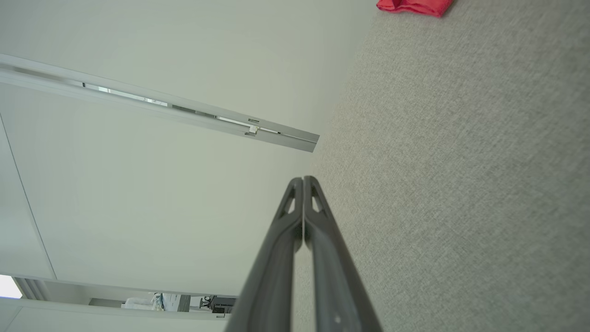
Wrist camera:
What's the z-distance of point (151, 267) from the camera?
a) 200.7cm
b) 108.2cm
b) 108.2cm
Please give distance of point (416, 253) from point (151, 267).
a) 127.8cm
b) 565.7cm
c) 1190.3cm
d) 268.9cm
a) 127.8cm
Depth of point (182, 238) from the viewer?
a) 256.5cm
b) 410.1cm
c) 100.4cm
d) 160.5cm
c) 100.4cm
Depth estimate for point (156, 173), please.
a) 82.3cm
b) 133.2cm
a) 82.3cm
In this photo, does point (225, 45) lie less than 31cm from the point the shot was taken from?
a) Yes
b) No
b) No
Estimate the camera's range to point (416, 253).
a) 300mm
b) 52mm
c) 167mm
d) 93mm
c) 167mm
